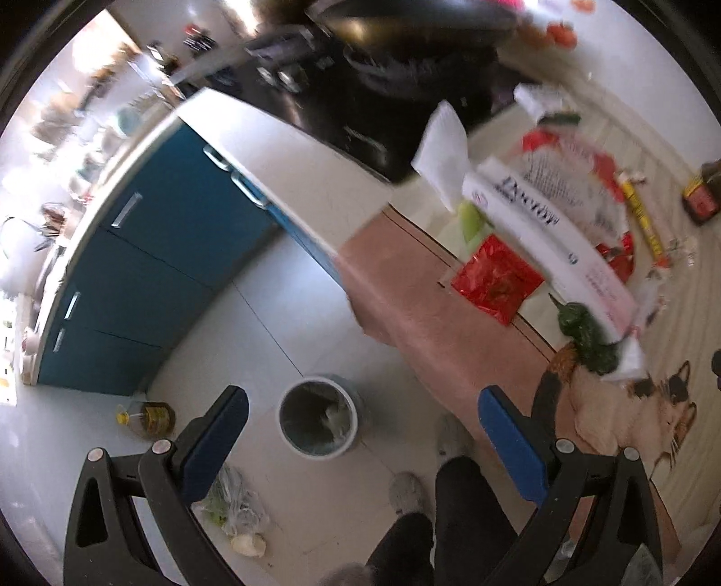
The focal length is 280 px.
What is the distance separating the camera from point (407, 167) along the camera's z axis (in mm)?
267

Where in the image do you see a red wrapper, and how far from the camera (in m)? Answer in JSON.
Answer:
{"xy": [496, 277], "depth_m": 0.211}

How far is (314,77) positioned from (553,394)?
577 mm

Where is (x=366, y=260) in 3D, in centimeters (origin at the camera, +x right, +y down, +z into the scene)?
(0.3, -4.2, 24.9)

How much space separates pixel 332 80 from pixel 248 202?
0.706m

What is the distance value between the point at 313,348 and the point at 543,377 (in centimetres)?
91.4

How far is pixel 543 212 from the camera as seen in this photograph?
19.4cm

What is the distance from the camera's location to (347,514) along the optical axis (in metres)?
0.840

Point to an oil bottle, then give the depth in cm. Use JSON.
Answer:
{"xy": [149, 417], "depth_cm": 92.0}

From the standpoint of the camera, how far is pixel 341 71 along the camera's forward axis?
354 millimetres

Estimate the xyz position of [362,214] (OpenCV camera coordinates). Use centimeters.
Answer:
(0.0, -9.1, 26.3)

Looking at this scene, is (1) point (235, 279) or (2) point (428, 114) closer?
(2) point (428, 114)

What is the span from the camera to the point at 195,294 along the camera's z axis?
41.59 inches

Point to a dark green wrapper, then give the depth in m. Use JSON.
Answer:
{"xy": [586, 336], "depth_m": 0.177}

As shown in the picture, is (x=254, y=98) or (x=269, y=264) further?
(x=269, y=264)

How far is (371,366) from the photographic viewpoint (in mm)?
976

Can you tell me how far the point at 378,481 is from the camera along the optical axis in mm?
859

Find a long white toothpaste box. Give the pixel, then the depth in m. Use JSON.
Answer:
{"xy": [545, 226], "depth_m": 0.191}

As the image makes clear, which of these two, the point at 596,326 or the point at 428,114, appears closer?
the point at 596,326

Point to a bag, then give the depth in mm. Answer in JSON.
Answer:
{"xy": [235, 510], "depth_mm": 820}

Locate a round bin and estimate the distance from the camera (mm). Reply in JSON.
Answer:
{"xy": [318, 419], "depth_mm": 866}

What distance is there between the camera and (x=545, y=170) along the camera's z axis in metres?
0.215

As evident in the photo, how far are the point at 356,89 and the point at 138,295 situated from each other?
3.310 feet
